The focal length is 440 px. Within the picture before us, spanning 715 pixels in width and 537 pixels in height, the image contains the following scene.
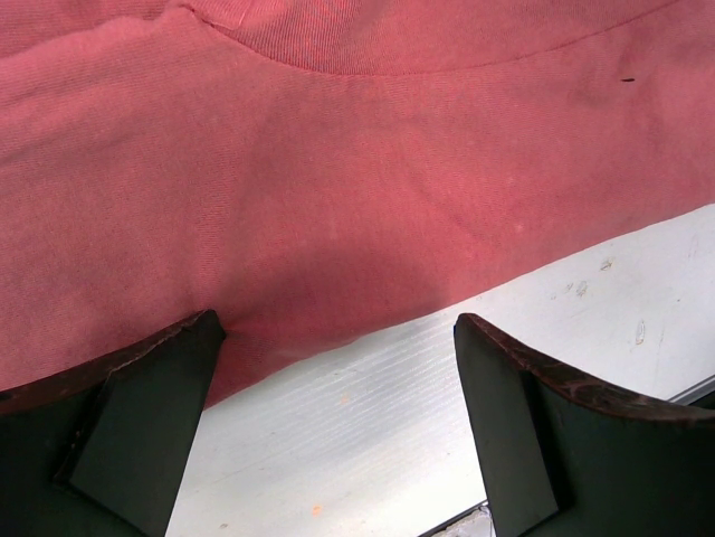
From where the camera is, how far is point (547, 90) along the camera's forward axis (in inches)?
5.92

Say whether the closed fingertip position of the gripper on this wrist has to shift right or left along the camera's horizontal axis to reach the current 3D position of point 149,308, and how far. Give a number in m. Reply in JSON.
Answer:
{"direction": "left", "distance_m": 0.057}

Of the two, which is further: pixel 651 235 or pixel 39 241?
pixel 651 235

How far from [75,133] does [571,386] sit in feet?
0.438

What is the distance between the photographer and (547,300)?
0.191 meters

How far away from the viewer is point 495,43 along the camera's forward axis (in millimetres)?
140

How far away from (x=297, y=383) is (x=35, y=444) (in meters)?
0.108

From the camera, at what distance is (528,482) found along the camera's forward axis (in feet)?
0.289

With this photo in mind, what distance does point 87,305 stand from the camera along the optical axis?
131mm

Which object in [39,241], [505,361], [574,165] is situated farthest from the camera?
[574,165]

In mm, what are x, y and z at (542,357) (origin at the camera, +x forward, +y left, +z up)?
(101, -45, -20)

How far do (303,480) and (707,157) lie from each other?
8.54 inches

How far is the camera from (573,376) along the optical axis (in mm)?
89

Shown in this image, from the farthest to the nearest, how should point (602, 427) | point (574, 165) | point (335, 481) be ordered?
point (335, 481)
point (574, 165)
point (602, 427)

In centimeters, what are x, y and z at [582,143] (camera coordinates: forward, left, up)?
(15.9, -8.6, 4.7)

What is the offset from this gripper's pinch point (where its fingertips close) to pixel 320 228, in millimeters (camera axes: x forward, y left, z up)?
(-8, 4, 31)

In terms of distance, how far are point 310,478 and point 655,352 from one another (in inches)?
7.36

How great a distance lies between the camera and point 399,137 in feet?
0.463

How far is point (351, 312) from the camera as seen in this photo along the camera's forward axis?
15.4 cm

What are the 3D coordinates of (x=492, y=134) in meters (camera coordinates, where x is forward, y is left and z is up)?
(0.149, -0.049, 0.047)

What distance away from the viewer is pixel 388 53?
131mm

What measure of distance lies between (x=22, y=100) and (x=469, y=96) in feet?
0.421

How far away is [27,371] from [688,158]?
252 mm

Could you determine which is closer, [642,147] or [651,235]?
[642,147]

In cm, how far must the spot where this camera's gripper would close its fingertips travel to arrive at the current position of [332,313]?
0.4

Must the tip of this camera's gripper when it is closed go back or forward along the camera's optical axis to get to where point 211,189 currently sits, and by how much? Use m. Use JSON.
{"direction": "back", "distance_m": 0.020}
